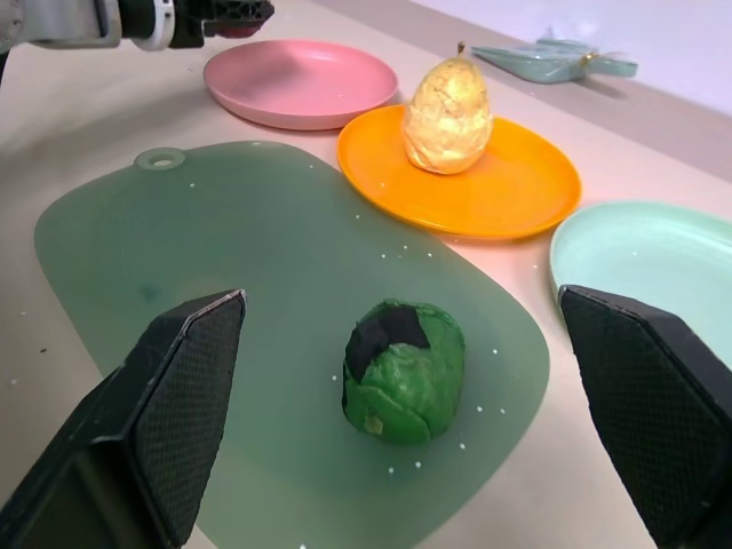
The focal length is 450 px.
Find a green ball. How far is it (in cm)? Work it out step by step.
Location: (405, 351)
Opposite edges: (394, 442), (412, 304)
Apparent size = √((412 − 394)² + (442 − 304)²) = 139 px
True size ≈ 5.8 cm
Distance = focal length × true size ÷ apparent size = 450 × 5.8 ÷ 139 = 18.8 cm
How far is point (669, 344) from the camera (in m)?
0.067
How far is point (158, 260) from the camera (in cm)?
27.4
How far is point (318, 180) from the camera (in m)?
0.350
